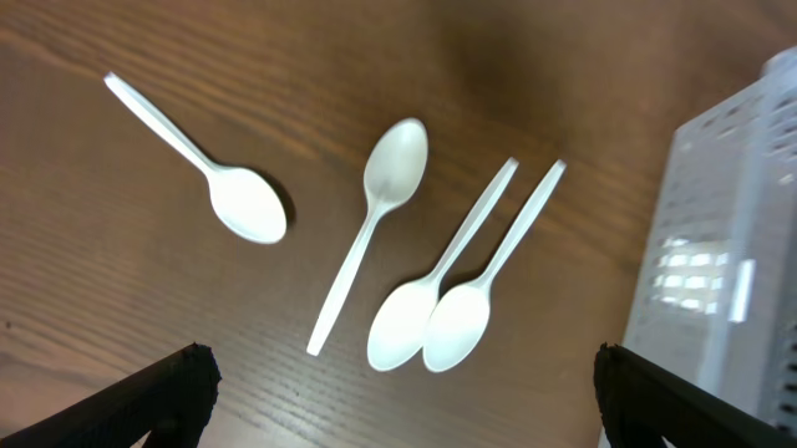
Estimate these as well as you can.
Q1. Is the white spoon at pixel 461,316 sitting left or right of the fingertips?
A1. Right

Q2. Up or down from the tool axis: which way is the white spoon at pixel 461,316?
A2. Down

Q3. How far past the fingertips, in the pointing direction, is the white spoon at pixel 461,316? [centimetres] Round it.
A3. 14 centimetres

